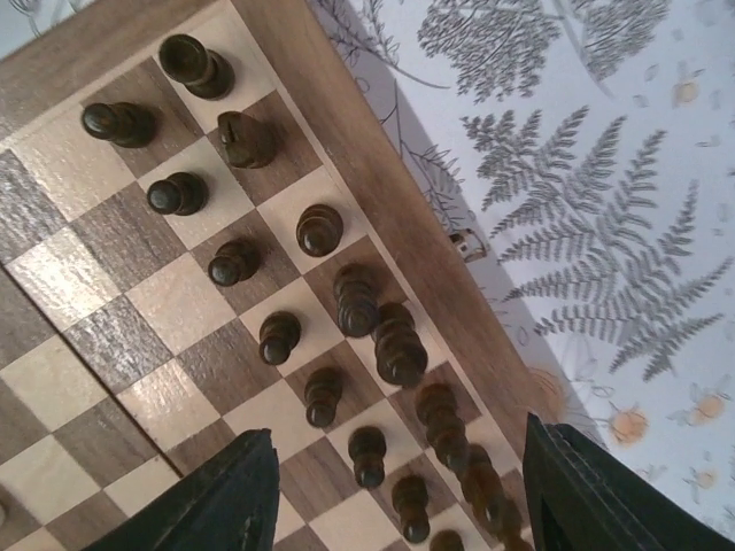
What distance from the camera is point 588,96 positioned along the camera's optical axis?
20.4cm

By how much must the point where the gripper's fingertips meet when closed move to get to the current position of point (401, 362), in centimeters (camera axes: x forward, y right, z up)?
(5.2, 0.2, 0.9)

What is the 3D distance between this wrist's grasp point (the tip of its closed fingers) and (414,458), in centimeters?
12.4

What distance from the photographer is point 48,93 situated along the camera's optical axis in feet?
0.575

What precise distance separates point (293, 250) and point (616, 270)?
0.147 metres

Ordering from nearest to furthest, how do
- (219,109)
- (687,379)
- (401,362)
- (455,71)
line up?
(401,362), (219,109), (455,71), (687,379)

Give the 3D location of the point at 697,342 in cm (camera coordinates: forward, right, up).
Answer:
(23.0, 16.2, -3.3)

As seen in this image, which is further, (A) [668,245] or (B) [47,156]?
(A) [668,245]

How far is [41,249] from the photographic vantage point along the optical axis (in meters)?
0.186

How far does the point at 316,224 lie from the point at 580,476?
103mm

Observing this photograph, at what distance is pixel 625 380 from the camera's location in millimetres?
233

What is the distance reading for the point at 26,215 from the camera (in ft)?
0.601

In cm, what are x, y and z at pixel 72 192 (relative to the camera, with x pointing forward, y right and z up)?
(18.2, -10.4, 3.0)

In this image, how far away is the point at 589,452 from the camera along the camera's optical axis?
0.076 meters

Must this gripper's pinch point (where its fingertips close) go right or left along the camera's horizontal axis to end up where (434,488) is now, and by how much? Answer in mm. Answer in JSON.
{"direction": "right", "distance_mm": 21}

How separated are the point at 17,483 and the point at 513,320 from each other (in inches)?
8.58

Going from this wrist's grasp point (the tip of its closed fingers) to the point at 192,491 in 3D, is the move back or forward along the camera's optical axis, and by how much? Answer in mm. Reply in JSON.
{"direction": "back", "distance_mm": 25}

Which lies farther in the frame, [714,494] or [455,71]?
[714,494]

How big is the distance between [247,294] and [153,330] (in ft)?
0.126

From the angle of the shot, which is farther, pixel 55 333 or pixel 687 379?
pixel 687 379

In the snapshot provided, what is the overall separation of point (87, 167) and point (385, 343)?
0.123 metres

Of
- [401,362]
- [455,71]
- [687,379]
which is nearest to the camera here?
[401,362]

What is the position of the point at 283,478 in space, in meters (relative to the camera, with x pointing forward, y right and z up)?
(0.209, -0.035, -0.085)

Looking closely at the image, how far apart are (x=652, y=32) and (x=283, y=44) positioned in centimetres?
15.3

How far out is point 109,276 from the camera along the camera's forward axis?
7.44 inches

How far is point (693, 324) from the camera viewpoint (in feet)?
0.747

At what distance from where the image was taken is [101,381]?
0.197 meters
